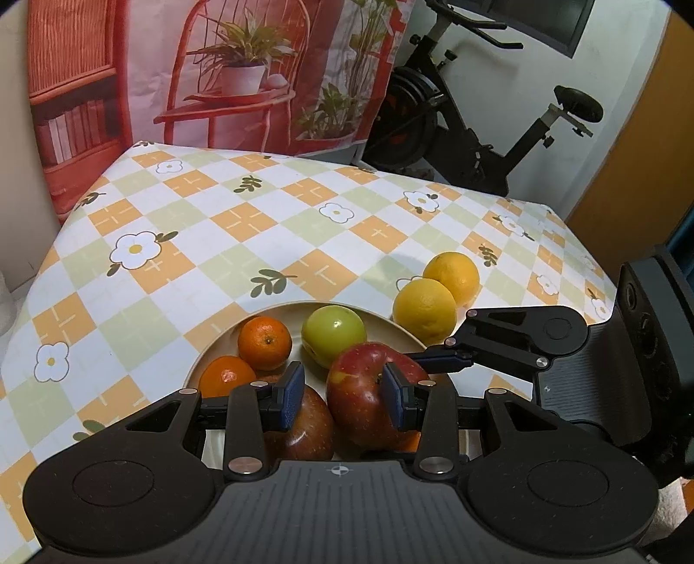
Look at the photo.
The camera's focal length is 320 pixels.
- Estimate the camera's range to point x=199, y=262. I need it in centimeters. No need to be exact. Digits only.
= 28
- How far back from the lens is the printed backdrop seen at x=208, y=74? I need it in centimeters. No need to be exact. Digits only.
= 59
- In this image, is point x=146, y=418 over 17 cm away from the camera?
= Nope
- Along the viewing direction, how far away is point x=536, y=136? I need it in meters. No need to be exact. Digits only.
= 0.95
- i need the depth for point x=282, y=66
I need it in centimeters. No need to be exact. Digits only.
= 73
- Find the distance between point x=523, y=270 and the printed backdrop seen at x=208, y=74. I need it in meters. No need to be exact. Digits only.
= 0.76
